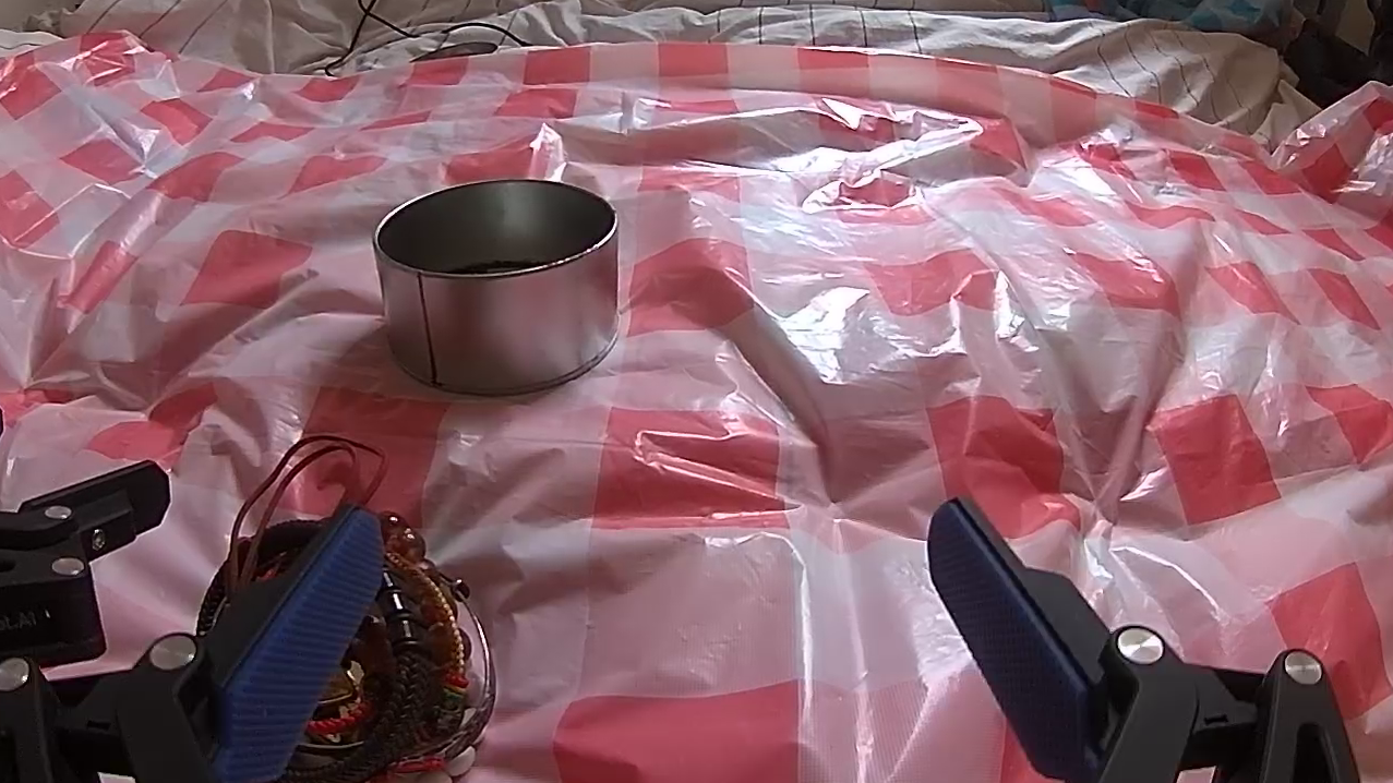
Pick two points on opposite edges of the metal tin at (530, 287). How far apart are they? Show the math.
Real size ~ 9.1 cm
Edges: (382, 287), (617, 287)
Size in the image = 617 - 382 = 235 px
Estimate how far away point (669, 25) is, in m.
0.687
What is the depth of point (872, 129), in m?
0.448
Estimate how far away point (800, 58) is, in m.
0.513
